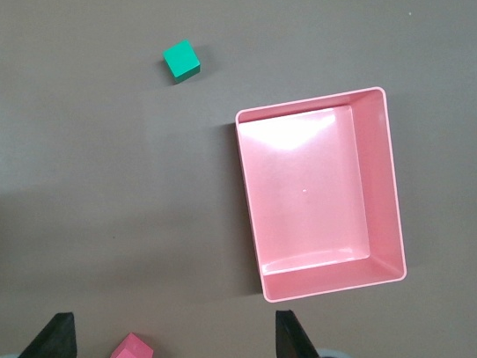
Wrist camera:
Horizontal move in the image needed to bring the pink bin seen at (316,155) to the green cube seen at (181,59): left.
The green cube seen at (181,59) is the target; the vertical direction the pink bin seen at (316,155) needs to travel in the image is up.
